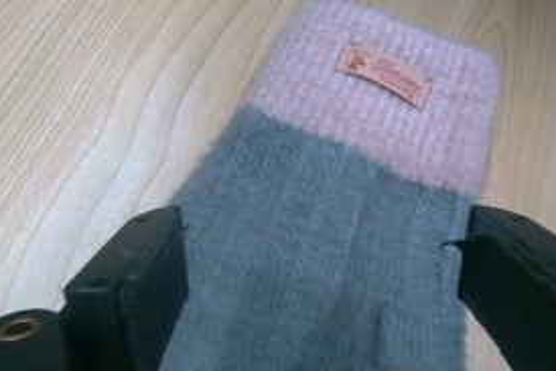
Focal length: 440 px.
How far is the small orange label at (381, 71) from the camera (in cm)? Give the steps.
Physical span ≈ 3.0 cm
Endpoints: (344, 53), (426, 93)
Span in pixels = √((426 − 344)² + (93 − 53)²) = 91 px
Depth = focal length × physical span / span in pixels = 440 × 3.0 / 91 = 14.5 cm
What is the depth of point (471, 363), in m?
0.16
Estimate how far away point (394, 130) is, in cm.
14.4
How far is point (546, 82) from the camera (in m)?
0.20
